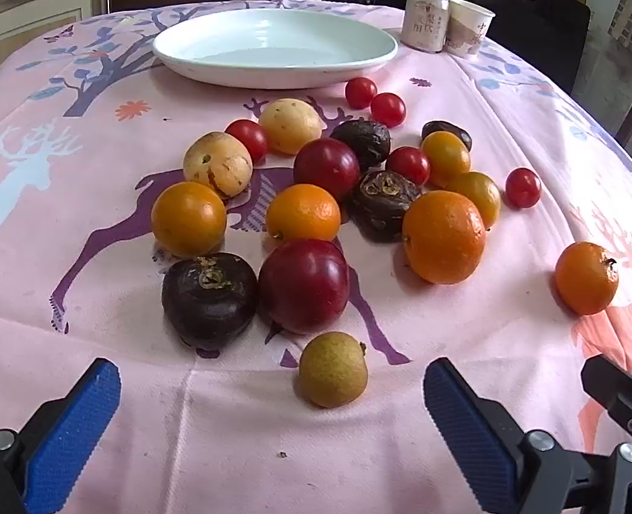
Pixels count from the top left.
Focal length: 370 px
Of the white plate @ (x=276, y=46) and the small greenish-brown fruit @ (x=332, y=370), the one farther from the camera is the white plate.
Measured from the camera, the point at (x=390, y=398) is 15cm away.
From the viewpoint of this photo, the point at (x=55, y=100) is 28cm away.
